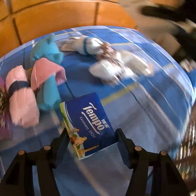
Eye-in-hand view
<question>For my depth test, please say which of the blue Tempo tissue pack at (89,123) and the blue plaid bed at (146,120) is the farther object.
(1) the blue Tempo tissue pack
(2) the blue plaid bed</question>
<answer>(2)</answer>
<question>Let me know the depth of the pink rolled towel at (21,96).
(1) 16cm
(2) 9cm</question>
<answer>(2)</answer>
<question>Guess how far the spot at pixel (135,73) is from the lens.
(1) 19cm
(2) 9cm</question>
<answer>(1)</answer>
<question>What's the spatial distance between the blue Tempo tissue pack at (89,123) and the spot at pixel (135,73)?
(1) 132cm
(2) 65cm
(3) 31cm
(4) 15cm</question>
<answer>(4)</answer>
